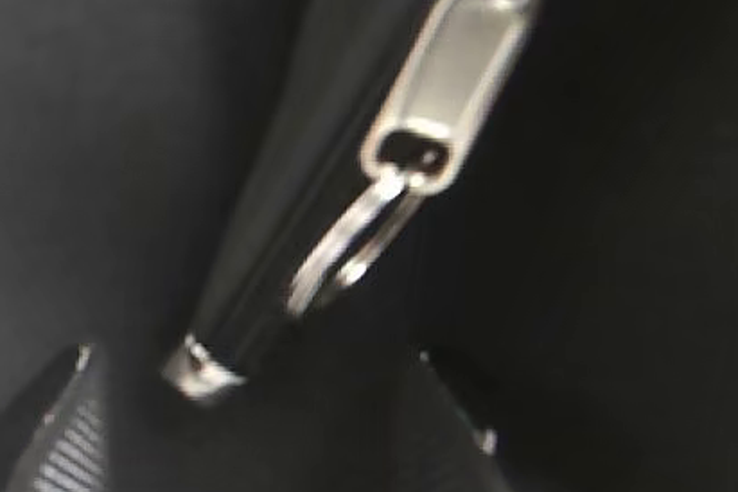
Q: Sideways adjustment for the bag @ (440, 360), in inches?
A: Close to 0.9 inches to the right.
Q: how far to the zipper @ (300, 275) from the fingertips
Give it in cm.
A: About 2.5 centimeters from the zipper @ (300, 275).
